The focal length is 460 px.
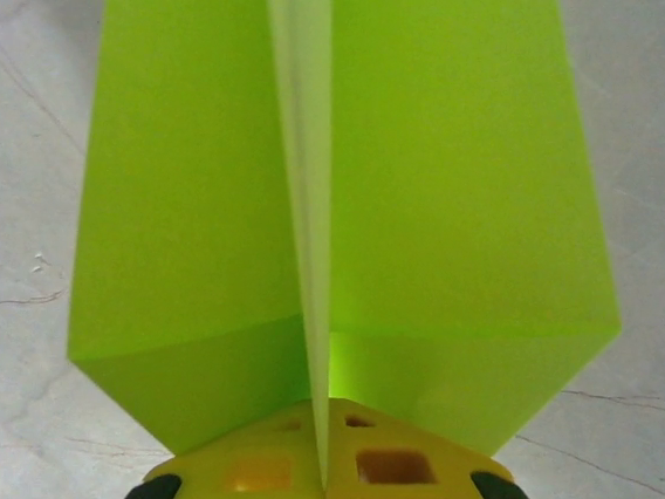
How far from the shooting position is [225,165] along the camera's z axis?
7.0 centimetres

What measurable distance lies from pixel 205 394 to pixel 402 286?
0.120 ft

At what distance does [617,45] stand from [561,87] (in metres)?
0.010

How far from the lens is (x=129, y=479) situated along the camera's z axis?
0.139 meters

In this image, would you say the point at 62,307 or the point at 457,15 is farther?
the point at 62,307

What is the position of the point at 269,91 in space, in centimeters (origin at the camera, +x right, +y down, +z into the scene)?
(-1.0, -2.5, 7.2)

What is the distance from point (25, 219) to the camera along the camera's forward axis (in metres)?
0.102

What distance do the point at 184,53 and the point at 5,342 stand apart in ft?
0.327

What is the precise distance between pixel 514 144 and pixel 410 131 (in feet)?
0.055

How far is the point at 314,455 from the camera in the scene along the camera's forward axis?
0.068 meters

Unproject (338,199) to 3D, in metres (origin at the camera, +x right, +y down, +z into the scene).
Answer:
(0.001, -0.008, 0.072)

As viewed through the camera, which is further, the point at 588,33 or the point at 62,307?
the point at 62,307

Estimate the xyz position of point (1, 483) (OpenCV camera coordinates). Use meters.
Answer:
(-0.112, 0.079, 0.150)

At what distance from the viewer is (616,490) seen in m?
0.115

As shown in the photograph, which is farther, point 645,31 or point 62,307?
point 62,307

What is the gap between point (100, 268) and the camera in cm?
6.5

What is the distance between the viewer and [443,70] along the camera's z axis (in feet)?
0.237

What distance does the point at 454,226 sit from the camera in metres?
0.073

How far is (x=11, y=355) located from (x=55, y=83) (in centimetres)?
7.9

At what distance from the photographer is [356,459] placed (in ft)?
0.236
